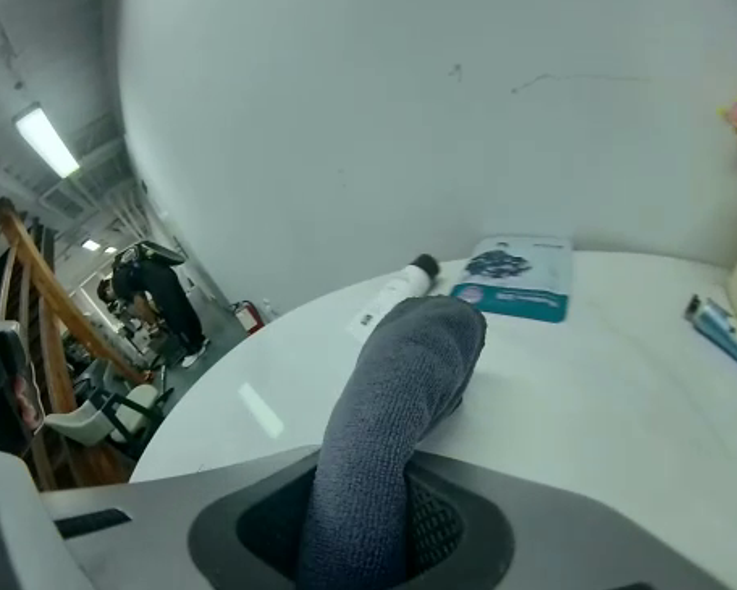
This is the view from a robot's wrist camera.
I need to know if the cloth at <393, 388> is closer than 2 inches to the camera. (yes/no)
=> No.
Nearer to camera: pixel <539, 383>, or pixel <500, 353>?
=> Pixel <539, 383>.
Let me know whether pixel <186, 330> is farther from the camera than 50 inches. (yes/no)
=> Yes.
